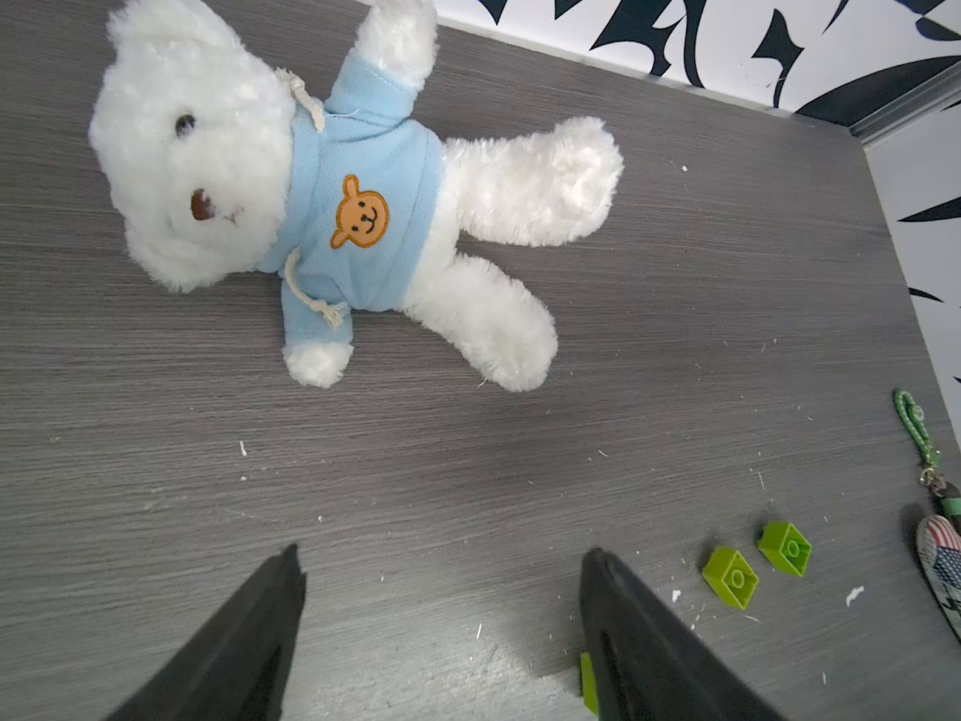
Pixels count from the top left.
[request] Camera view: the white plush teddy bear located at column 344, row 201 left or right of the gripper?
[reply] left
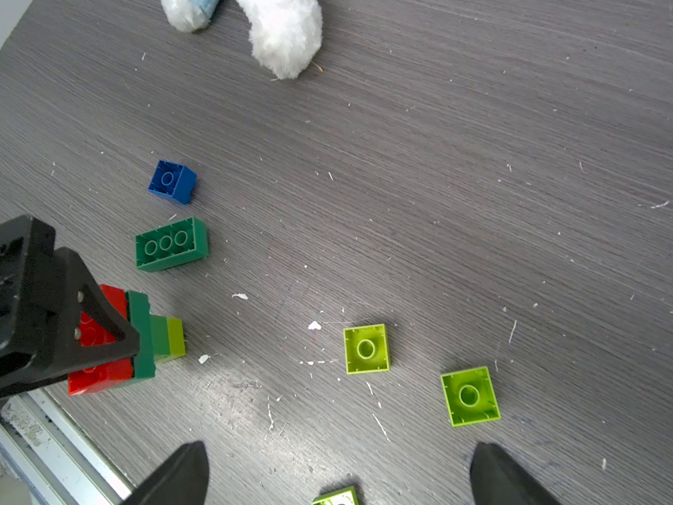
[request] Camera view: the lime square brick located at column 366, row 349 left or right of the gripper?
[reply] right
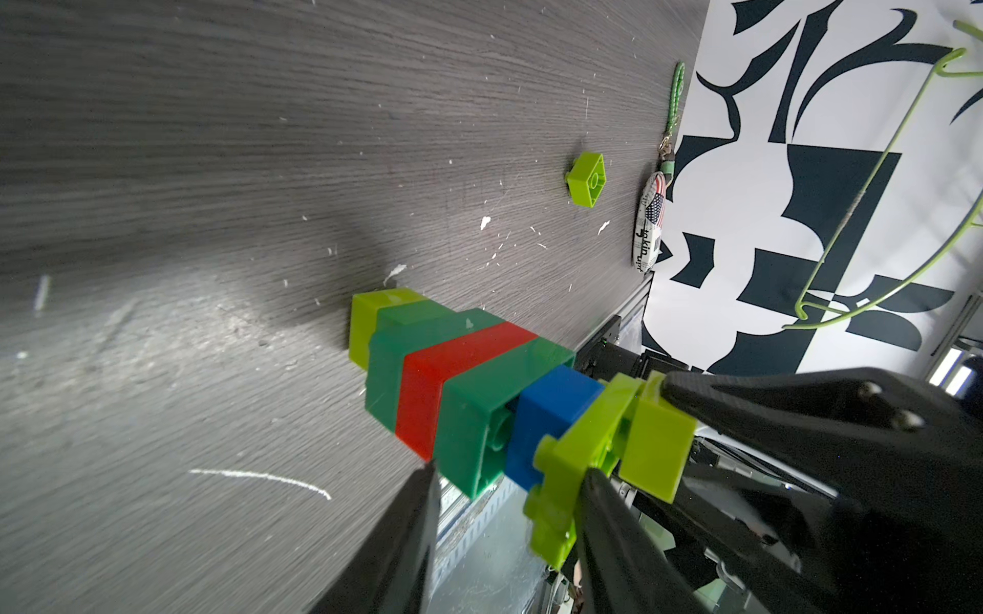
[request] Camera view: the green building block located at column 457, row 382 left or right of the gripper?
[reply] left
